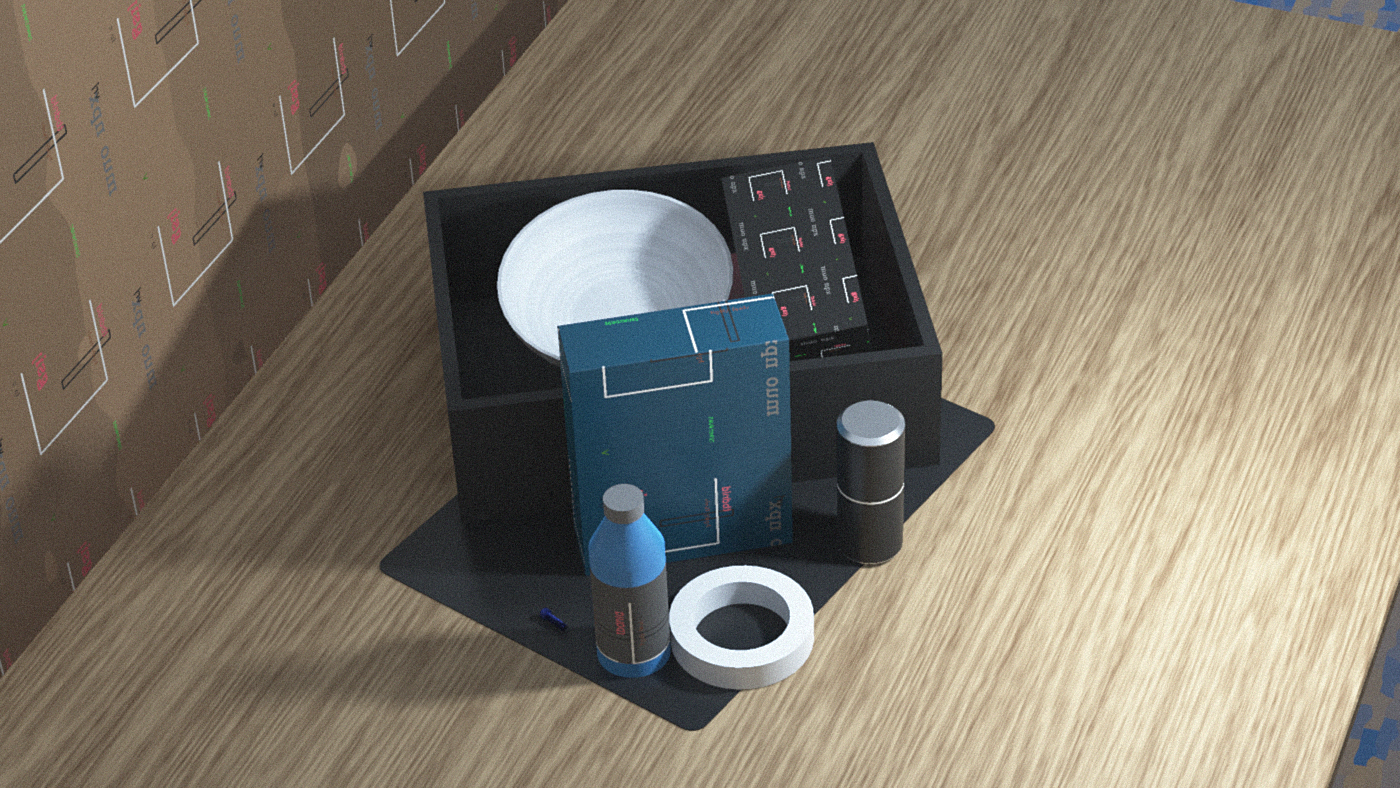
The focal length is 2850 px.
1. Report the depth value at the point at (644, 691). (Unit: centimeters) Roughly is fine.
219 centimetres
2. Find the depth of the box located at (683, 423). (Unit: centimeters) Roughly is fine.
220 centimetres
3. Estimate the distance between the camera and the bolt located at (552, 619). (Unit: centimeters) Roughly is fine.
224 centimetres
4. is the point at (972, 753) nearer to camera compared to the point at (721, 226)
Yep
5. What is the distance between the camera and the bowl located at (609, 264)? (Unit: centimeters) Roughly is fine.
244 centimetres
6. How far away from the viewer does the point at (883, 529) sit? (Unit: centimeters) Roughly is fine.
226 centimetres
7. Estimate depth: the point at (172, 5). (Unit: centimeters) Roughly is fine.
241 centimetres
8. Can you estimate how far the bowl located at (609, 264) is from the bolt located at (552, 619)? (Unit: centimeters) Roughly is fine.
35 centimetres
